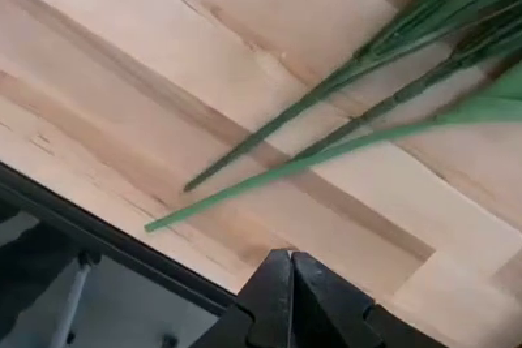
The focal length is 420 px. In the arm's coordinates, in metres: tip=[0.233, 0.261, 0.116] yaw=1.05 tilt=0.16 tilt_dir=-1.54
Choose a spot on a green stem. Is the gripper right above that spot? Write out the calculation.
Green stem: pixel (359, 142)
Going straight down, the gripper lands at: (309, 128)
Error right in the picture ≈ 0.025 m
Error up in the picture ≈ -0.006 m
Picture right, in the arm's axes = (cos(yaw), sin(yaw)) = (cos(1.05), sin(1.05)) = (0.498, 0.867)
Picture up, in the arm's axes = (-sin(yaw), cos(yaw)) = (-0.867, 0.498)
Move = error right · picture right + error up · picture up = 0.025 · (0.498, 0.867) + (-0.006) · (-0.867, 0.498) = (0.018, 0.019) m
Goal = tip + move = (0.233, 0.261) + (0.018, 0.019) = (0.251, 0.280) m
Length of the move = √(0.018² + 0.019²) = 0.026 m
Lined up (within 0.02 m)? 0.026 ≥ 0.02, so no
